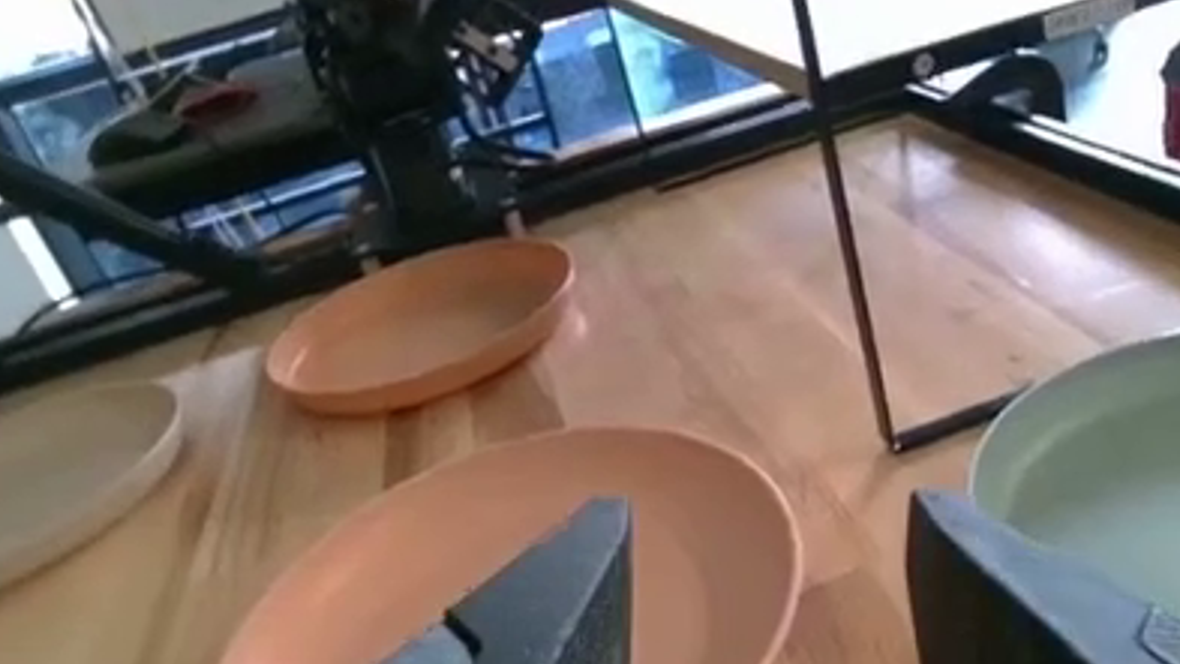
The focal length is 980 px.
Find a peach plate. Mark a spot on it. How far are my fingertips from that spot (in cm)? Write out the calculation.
Where the fingertips would meet: pixel (778, 531), depth ≈ 10.9 cm
Peach plate: pixel (445, 316), depth ≈ 60.8 cm
Ahead = object depth − fingertip depth = 60.8 − 10.9 = 49.9 cm
Right of the fingertips ≈ -15.8 cm
Down from the fingertips ≈ -4.8 cm
Straight-line distance = √(ahead² + right² + down²) = √(49.9² + (-15.8)² + (-4.8)²) = 52.6 cm
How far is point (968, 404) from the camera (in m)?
0.397
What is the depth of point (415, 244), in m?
0.696
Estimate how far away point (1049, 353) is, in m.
0.415
